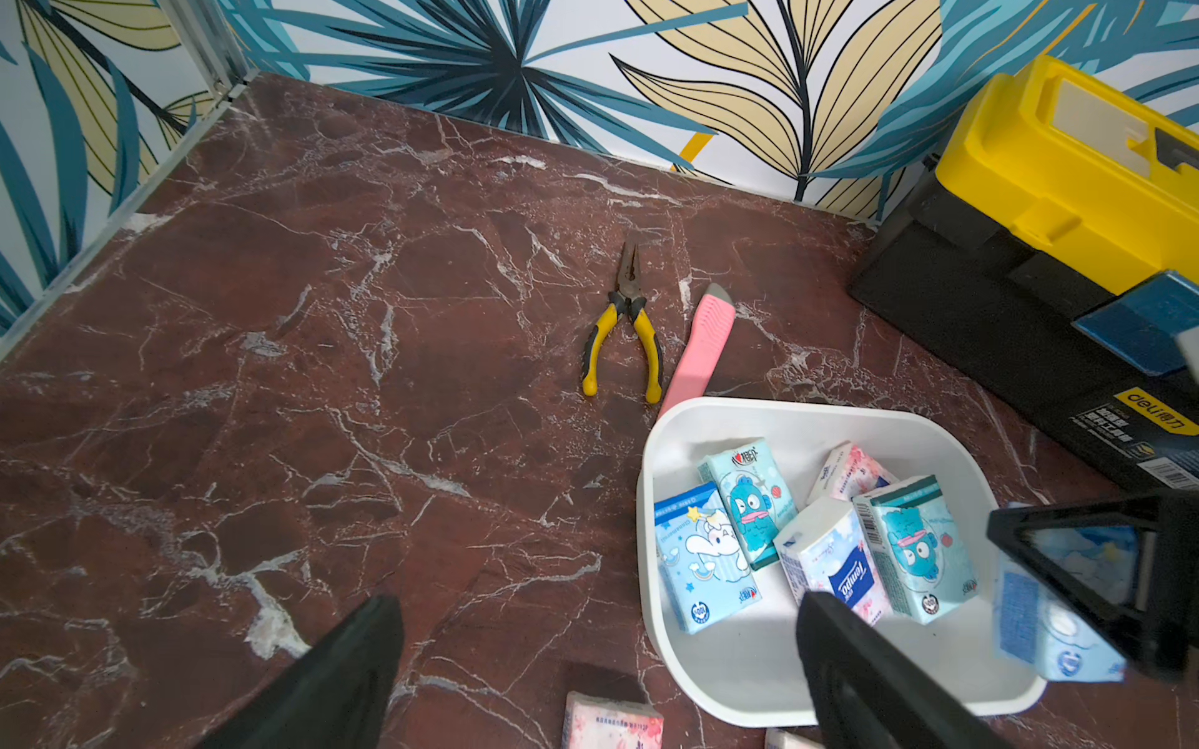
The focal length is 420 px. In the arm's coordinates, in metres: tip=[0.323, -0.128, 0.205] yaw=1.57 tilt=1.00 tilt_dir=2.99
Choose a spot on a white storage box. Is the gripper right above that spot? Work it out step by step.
White storage box: at (734, 666)
Going straight down, the gripper lands at: (528, 622)
Error right in the picture ≈ 0.129 m
Error up in the picture ≈ -0.023 m
Picture right, in the arm's axes = (cos(yaw), sin(yaw)) = (cos(1.57), sin(1.57)) = (0.001, 1.000)
Picture up, in the arm's axes = (-sin(yaw), cos(yaw)) = (-1.000, 0.001)
Move = error right × picture right + error up × picture up = 0.129 × (0.001, 1.000) + (-0.023) × (-1.000, 0.001) = (0.023, 0.129) m
Target = tip + move = (0.323, -0.128) + (0.023, 0.129) = (0.346, 0.001) m
Length of the move = √(0.023² + 0.129²) = 0.131 m
Lined up (within 0.02 m)? 0.131 ≥ 0.02, so no
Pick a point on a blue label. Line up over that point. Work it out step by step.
Blue label: at (851, 581)
Going straight down, the gripper lands at: (528, 622)
Error right in the picture ≈ 0.194 m
Error up in the picture ≈ 0.020 m
Picture right, in the arm's axes = (cos(yaw), sin(yaw)) = (cos(1.57), sin(1.57)) = (0.001, 1.000)
Picture up, in the arm's axes = (-sin(yaw), cos(yaw)) = (-1.000, 0.001)
Move = error right × picture right + error up × picture up = 0.194 × (0.001, 1.000) + 0.020 × (-1.000, 0.001) = (-0.020, 0.194) m
Target = tip + move = (0.323, -0.128) + (-0.020, 0.194) = (0.303, 0.066) m
Length of the move = √((-0.020)² + 0.194²) = 0.195 m
Lined up before the move (within 0.02 m)? 0.195 ≥ 0.02, so no
